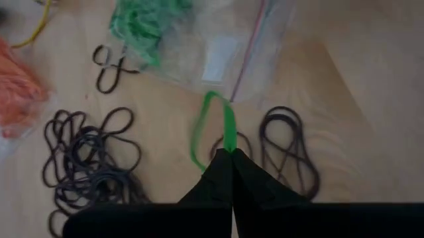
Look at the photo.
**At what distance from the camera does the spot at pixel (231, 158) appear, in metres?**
0.092 metres

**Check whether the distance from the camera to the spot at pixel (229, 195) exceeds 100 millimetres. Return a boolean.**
False

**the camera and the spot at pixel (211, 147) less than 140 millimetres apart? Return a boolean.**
False

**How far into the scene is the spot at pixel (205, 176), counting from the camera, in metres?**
0.075 metres

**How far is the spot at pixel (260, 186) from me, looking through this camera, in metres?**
0.068 metres

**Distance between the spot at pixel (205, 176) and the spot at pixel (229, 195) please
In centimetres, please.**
1.5 centimetres

